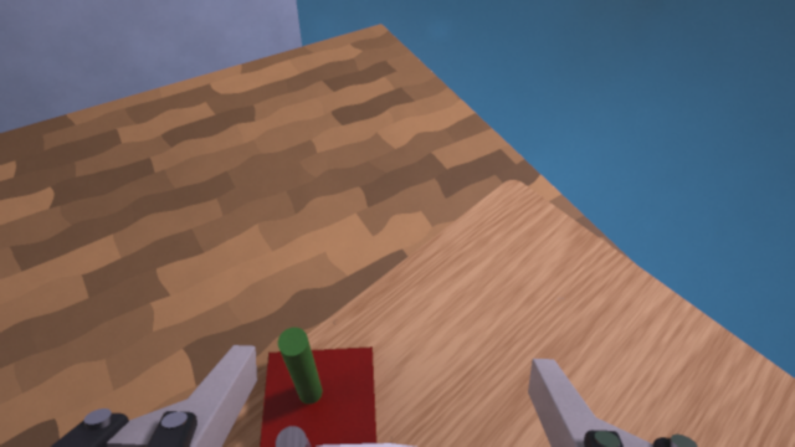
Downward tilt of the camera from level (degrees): 53
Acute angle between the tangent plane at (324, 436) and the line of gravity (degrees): 90
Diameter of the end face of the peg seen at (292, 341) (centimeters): 1
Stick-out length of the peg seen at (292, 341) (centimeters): 6
